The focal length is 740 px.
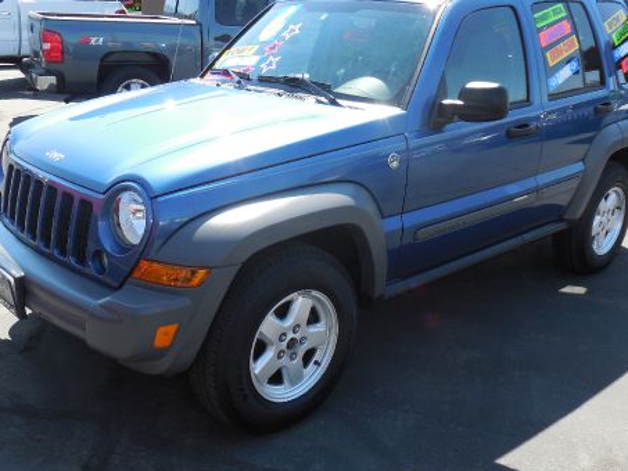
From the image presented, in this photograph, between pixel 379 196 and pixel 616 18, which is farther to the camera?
pixel 616 18

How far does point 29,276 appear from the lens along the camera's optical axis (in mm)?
2909

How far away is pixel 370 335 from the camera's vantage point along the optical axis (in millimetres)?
4105

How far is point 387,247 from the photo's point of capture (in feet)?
10.9

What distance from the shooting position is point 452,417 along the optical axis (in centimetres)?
332

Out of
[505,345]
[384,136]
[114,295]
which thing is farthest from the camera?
[505,345]

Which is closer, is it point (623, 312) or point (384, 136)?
point (384, 136)

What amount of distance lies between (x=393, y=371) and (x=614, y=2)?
3.09 m

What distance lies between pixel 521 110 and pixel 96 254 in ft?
7.86

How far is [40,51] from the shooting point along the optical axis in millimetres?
9381

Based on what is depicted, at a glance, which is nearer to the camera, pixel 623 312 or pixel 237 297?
pixel 237 297

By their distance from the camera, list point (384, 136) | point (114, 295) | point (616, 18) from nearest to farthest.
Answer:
point (114, 295)
point (384, 136)
point (616, 18)

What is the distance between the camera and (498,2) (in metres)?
3.87

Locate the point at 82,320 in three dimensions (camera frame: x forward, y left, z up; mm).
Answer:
(2698, 849, -312)

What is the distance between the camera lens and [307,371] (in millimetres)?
3223

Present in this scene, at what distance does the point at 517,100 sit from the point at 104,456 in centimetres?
271

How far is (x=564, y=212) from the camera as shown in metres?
4.56

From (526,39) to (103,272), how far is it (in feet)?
8.56

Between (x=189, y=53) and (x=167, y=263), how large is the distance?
7801 millimetres

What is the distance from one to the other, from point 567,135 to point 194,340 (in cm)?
268

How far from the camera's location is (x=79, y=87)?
9411 mm

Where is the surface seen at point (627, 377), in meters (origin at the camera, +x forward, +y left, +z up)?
(3.74, -1.55, -0.70)

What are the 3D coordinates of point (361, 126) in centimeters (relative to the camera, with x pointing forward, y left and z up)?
(318, -20, 47)
